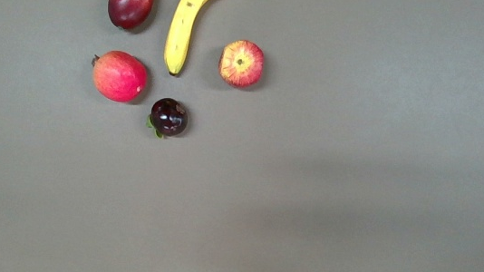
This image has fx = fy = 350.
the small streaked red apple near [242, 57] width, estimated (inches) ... 2.6
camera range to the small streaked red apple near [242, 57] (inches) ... 20.4
